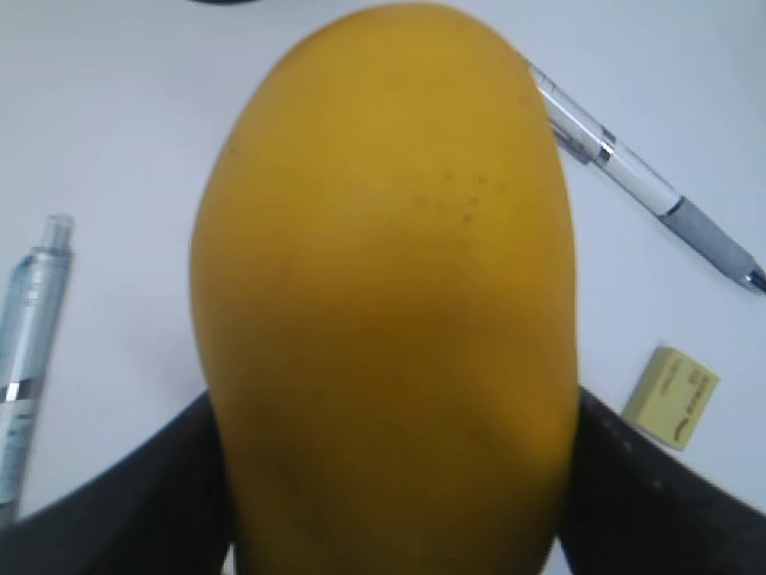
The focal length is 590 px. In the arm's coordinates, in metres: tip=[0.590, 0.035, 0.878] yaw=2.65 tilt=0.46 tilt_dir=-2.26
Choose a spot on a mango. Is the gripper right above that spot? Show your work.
Mango: pixel (388, 310)
Where the gripper would land: (396, 439)
Offset right in the picture ≈ -0.007 m
Offset up in the picture ≈ 0.025 m
Picture right, in the arm's axes = (cos(yaw), sin(yaw)) = (cos(2.65), sin(2.65)) = (-0.882, 0.472)
Picture up, in the arm's axes = (-sin(yaw), cos(yaw)) = (-0.472, -0.882)
Move = offset right × picture right + offset up × picture up = -0.007 × (-0.882, 0.472) + 0.025 × (-0.472, -0.882) = (-0.006, -0.025) m
New position = tip + move = (0.590, 0.035) + (-0.006, -0.025) = (0.584, 0.010) m
Distance to move = √((-0.006)² + (-0.025)²) = 0.026 m
Lined up (within 0.02 m)? 0.026 ≥ 0.02, so no
